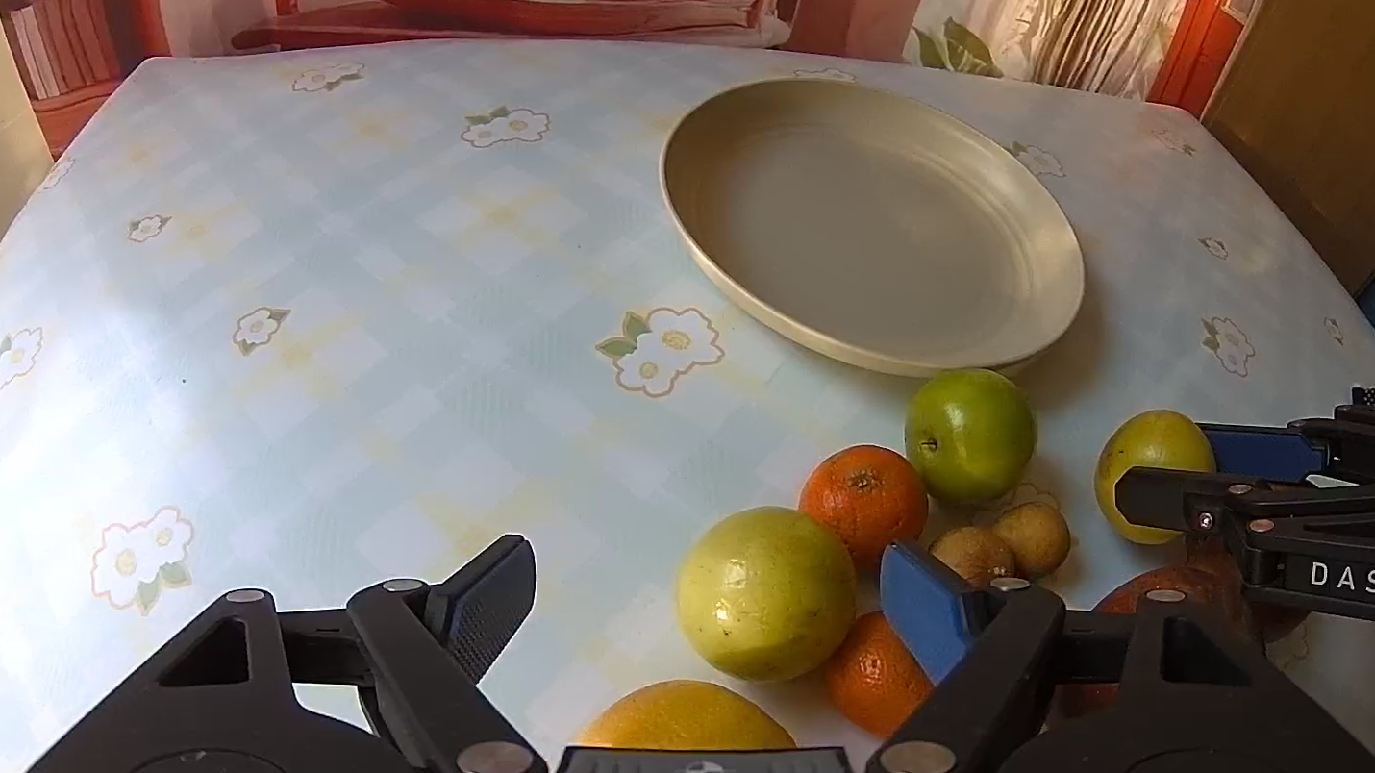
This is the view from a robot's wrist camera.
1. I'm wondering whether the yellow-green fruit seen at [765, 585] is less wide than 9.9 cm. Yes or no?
yes
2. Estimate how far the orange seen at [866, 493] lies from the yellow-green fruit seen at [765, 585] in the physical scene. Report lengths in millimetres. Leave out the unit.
49
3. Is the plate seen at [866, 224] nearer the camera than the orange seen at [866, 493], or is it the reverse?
orange
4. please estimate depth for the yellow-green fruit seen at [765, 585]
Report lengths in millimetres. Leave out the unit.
171
